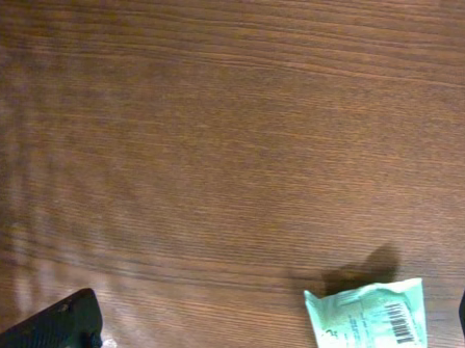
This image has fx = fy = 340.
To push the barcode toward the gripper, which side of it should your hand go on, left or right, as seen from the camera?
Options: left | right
right
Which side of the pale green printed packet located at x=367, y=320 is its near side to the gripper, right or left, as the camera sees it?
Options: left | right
left
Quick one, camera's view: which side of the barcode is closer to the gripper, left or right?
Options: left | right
left
